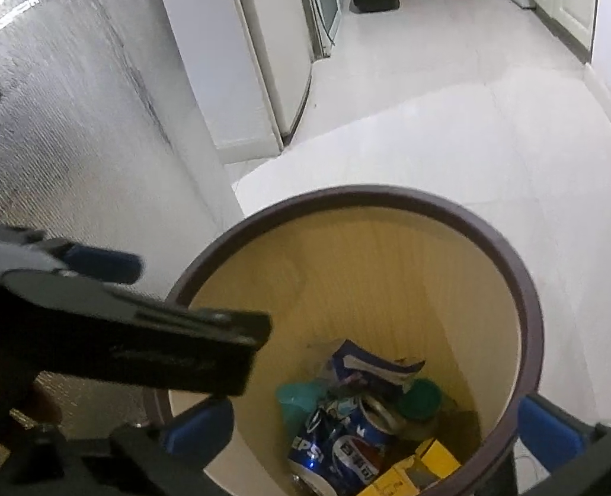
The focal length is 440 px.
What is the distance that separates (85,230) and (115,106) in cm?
13.1

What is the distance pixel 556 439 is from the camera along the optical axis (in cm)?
9.4

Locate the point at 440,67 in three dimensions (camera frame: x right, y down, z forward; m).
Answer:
(0.491, -0.707, 1.550)

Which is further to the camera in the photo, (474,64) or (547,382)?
(474,64)

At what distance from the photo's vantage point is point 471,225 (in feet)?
0.919

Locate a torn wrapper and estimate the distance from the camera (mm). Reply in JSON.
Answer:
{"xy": [370, 360], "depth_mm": 400}

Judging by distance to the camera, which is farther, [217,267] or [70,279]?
[217,267]

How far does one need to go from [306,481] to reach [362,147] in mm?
1047

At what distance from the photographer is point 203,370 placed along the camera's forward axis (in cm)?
14.5

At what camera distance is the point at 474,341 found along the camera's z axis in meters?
0.340

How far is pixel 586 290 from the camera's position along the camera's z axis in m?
0.770

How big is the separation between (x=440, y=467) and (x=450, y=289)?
16.0cm

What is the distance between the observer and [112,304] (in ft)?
0.443

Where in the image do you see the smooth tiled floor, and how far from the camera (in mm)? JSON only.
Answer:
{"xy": [489, 115], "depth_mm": 1261}

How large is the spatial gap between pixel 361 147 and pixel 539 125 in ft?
1.812

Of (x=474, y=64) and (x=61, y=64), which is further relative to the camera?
(x=474, y=64)

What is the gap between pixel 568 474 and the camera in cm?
6.0

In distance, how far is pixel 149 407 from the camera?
25.3 cm

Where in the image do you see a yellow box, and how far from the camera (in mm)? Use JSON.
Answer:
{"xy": [404, 476], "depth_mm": 341}

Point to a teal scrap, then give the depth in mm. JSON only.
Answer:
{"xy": [297, 397], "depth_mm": 421}

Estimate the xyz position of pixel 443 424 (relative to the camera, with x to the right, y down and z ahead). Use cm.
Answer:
(14.6, 19.0, 43.3)
